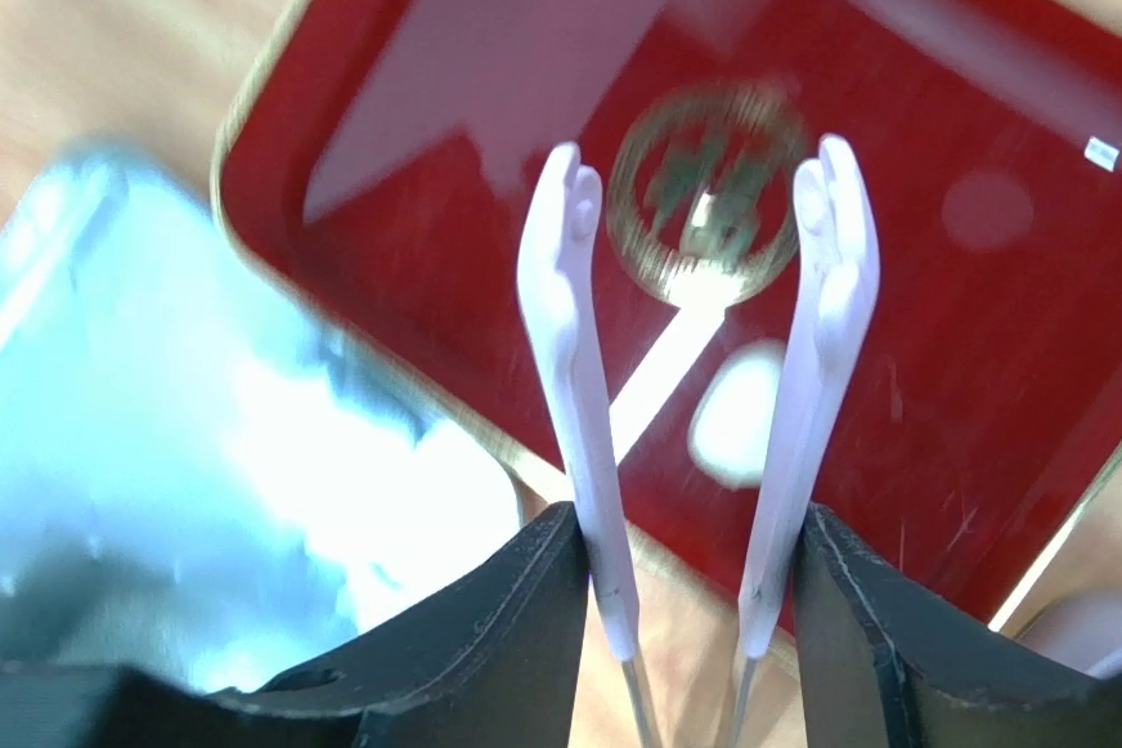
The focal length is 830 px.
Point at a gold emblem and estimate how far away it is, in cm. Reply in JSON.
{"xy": [723, 138], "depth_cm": 21.7}
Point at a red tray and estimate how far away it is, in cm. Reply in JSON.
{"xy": [1084, 209], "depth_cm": 20.2}
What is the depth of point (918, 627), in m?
0.088
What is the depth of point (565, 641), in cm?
12.1
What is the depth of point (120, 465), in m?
0.253
